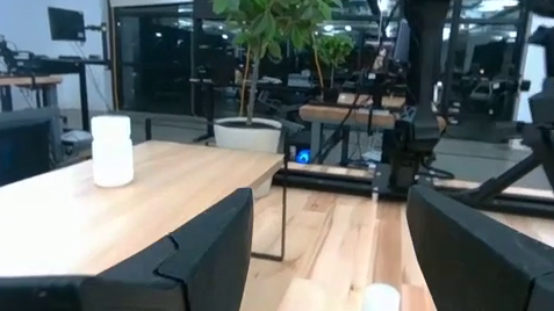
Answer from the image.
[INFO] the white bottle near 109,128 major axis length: 6.3 centimeters
